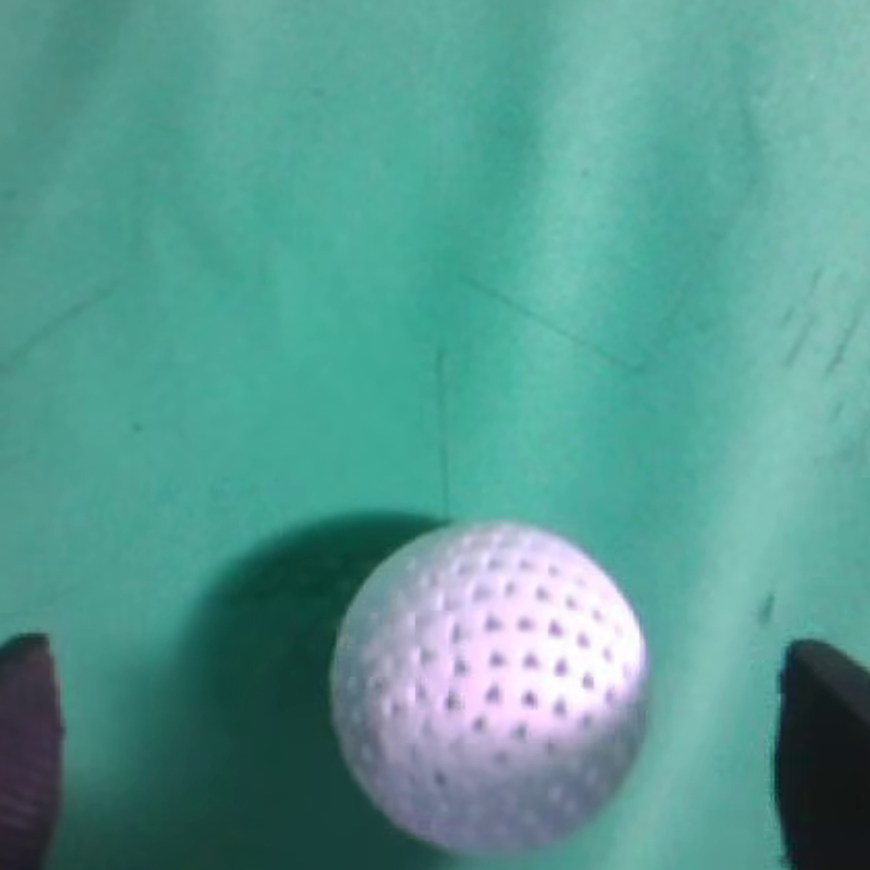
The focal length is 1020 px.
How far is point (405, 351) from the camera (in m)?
0.146
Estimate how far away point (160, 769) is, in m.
0.156
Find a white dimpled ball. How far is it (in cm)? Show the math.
Position in the image: (491, 671)
Opposite edges: (488, 524), (488, 852)
Size in the image = 852 − 524 = 328 px
Actual size ≈ 3.6 cm
Depth = focal length × actual size ÷ size in the image = 1020 × 3.6 ÷ 328 = 11.2 cm
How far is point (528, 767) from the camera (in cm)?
11.1
